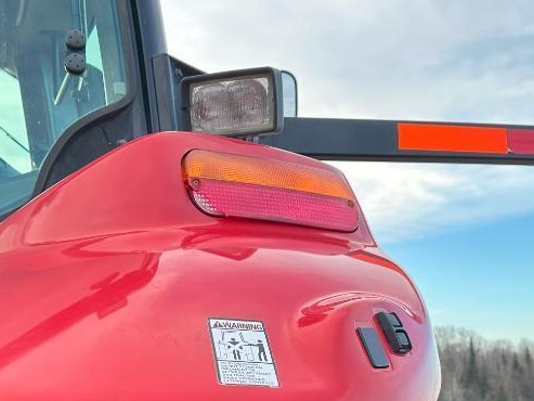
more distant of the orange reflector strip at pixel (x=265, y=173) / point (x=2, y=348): the orange reflector strip at pixel (x=265, y=173)
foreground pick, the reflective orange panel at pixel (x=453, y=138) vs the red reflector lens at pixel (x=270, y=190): the red reflector lens
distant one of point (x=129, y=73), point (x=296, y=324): point (x=129, y=73)
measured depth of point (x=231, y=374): 1.0 m
